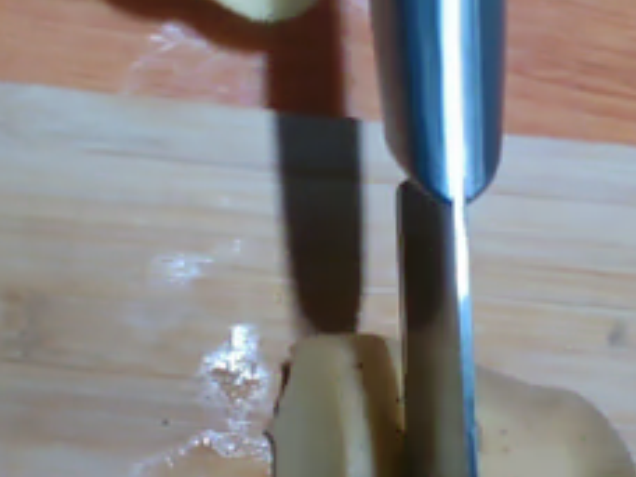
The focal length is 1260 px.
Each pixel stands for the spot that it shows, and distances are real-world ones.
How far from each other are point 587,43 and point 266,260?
0.373 ft

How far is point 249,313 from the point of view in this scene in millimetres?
331

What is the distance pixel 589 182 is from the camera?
0.345 m

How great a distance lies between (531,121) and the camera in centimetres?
36.3

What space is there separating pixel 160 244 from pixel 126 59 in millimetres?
57

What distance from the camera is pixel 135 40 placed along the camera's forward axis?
35.5 cm

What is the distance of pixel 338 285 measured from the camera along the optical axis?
33.5 cm

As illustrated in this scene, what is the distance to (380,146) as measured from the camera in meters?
0.341

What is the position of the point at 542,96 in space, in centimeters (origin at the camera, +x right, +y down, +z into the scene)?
(6.3, -4.0, 36.4)

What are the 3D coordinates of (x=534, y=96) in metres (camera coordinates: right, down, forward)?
(0.061, -0.040, 0.364)

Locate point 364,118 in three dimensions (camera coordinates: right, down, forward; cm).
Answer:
(1.3, -3.4, 35.7)

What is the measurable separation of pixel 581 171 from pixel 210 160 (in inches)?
3.92

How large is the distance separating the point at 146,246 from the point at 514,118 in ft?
0.366

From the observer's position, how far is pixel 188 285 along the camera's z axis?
330 millimetres

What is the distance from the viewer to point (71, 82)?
13.83 inches

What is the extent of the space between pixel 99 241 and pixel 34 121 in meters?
0.036

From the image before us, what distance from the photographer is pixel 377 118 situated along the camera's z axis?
0.358m

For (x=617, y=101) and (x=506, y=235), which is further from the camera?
(x=617, y=101)

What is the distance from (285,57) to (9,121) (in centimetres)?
8.0
